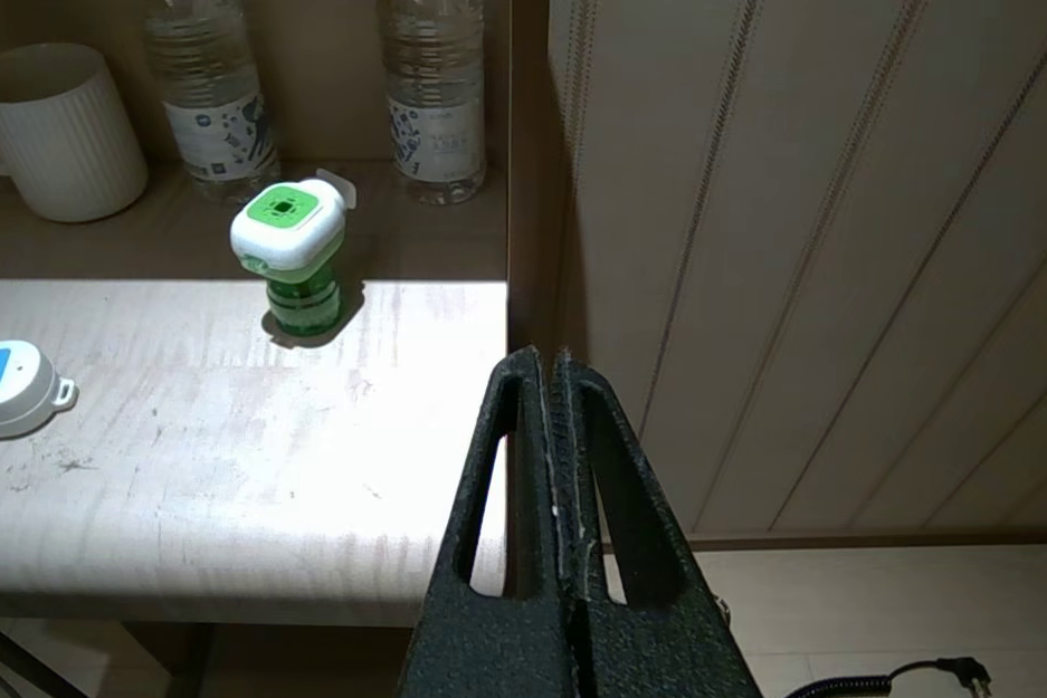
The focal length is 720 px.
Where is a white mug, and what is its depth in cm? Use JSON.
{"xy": [54, 126], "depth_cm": 46.4}
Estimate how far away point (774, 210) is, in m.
0.59
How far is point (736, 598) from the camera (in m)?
1.13
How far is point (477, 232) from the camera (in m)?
0.48
